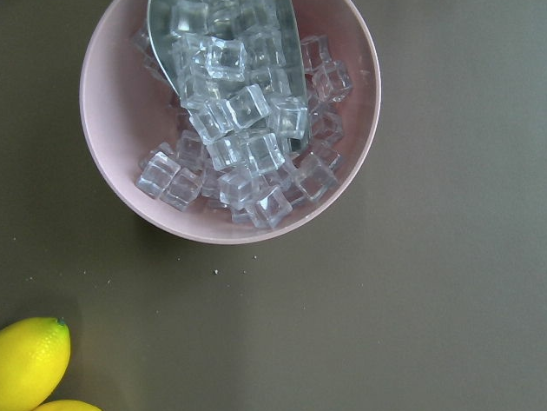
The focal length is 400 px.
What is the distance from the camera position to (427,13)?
354 millimetres

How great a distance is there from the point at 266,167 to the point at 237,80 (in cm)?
6.2

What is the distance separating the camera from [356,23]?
265 mm

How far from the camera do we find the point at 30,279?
1.212ft

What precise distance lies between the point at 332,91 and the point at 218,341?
234 millimetres

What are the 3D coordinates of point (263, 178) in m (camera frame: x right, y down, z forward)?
(-0.007, -0.019, 0.278)

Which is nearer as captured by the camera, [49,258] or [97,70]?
[97,70]

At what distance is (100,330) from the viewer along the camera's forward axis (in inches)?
14.36

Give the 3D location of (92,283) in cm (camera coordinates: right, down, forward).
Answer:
(-16.5, 7.1, 36.6)

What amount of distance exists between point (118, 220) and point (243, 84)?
0.18 metres

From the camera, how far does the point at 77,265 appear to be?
1.206ft

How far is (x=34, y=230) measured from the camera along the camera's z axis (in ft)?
1.22

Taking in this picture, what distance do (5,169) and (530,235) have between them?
1.564ft

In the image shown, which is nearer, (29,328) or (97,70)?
(97,70)

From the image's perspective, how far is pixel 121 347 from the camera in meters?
0.36

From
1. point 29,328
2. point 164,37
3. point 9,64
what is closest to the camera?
point 164,37

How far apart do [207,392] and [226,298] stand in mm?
85

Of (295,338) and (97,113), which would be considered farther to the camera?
(295,338)

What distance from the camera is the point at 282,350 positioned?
35.5 cm

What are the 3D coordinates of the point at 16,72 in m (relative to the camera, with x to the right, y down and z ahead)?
(-0.242, -0.125, 0.375)

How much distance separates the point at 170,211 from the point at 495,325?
28.9cm

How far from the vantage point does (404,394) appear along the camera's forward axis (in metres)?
0.35

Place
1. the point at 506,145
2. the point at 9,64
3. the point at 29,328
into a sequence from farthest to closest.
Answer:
the point at 9,64 → the point at 506,145 → the point at 29,328
